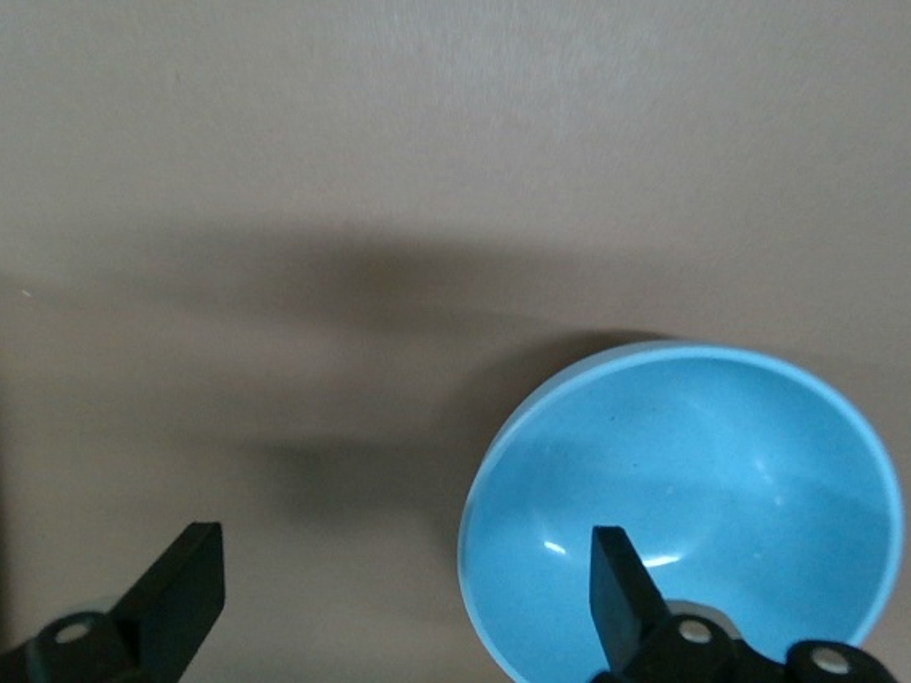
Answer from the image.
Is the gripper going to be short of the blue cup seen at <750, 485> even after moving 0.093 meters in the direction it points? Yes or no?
no
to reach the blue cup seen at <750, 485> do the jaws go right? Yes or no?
yes
